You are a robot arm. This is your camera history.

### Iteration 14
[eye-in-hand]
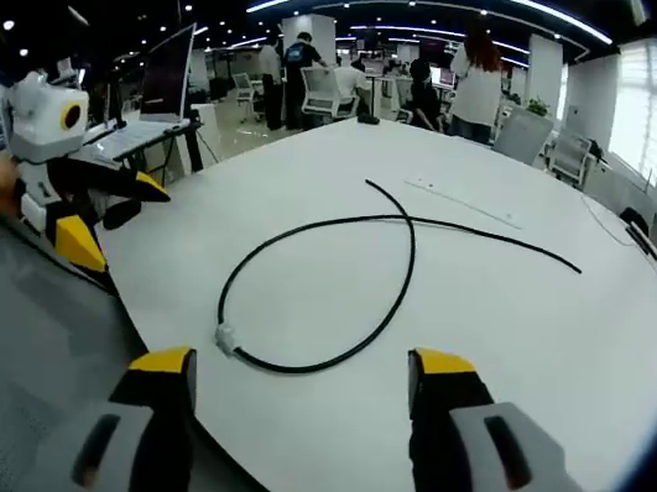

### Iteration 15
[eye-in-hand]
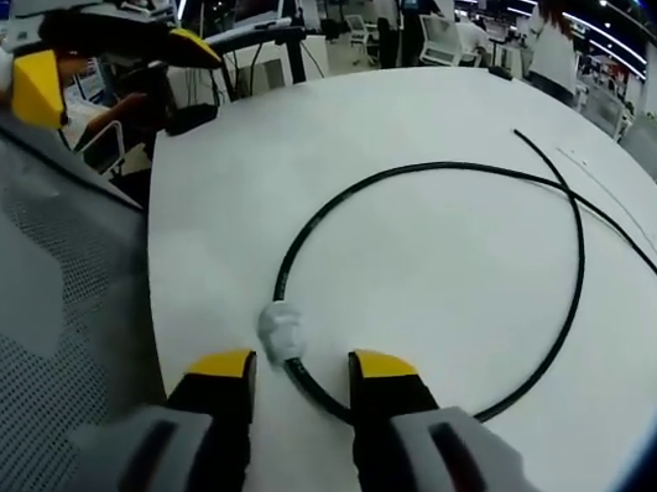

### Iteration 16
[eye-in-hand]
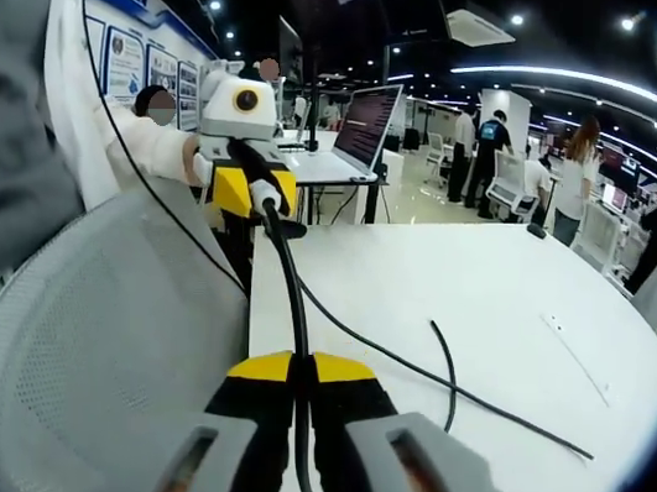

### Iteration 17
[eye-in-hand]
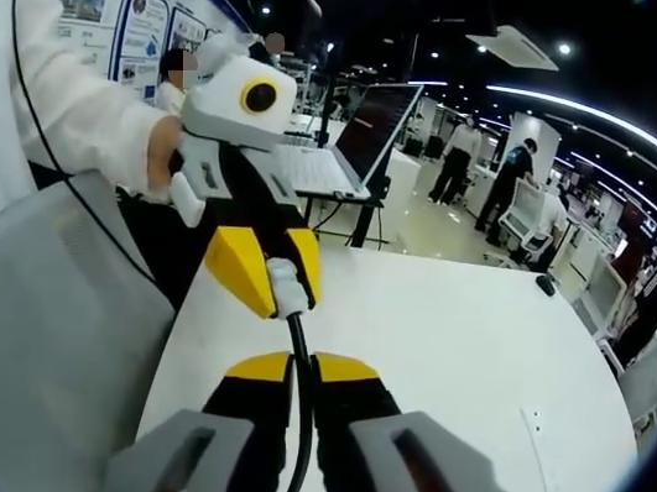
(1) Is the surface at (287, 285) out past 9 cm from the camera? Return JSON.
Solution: {"value": true}
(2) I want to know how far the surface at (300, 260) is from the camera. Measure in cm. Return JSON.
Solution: {"value_cm": 14.4}
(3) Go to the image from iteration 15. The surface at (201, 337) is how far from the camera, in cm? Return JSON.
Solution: {"value_cm": 13.8}
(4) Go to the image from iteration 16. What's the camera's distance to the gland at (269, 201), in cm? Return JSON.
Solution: {"value_cm": 16.4}
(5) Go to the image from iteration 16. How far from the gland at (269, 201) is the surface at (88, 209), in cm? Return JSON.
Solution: {"value_cm": 20.3}
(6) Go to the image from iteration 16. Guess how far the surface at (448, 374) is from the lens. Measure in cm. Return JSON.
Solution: {"value_cm": 30.6}
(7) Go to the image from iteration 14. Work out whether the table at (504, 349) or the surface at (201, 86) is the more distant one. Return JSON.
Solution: {"value": "surface at (201, 86)"}
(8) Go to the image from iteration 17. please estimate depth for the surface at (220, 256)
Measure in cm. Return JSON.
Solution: {"value_cm": 12.3}
